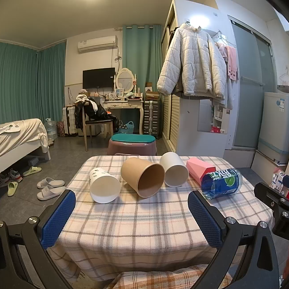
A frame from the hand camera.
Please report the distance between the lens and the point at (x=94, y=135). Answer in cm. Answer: 259.5 cm
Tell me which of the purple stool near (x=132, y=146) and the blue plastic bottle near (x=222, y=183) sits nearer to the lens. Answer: the blue plastic bottle
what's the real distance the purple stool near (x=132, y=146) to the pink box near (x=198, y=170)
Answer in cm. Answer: 55.4 cm
